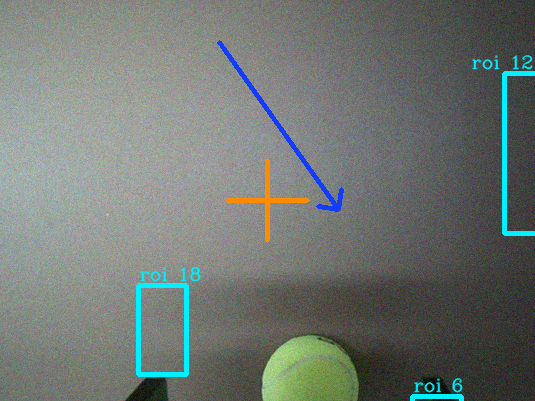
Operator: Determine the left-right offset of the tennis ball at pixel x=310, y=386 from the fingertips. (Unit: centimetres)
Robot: right: 0.3cm
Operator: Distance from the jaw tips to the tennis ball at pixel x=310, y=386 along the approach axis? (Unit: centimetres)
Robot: 10.4cm
